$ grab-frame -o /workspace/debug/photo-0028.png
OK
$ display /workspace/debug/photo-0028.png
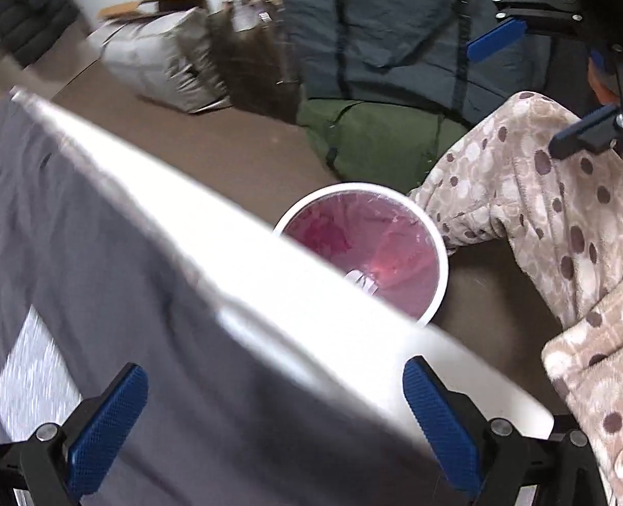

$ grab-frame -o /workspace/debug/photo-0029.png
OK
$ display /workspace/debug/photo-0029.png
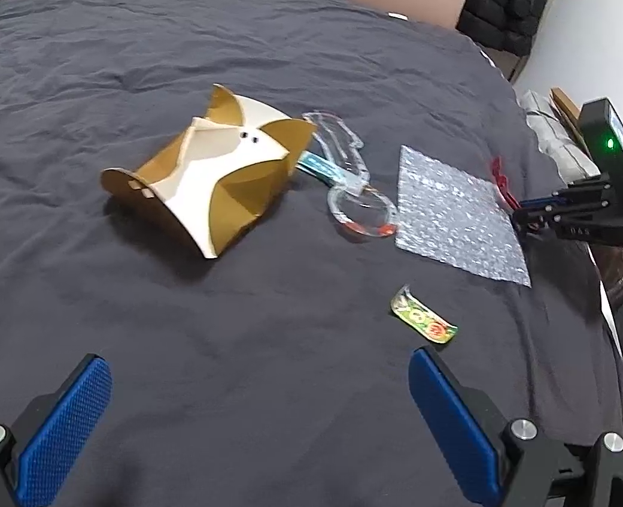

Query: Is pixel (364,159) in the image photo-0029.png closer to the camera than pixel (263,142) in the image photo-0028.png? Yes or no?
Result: Yes.
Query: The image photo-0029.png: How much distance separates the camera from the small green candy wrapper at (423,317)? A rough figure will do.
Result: 24 cm.
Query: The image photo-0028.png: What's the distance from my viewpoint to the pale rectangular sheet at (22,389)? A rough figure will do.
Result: 18 cm.
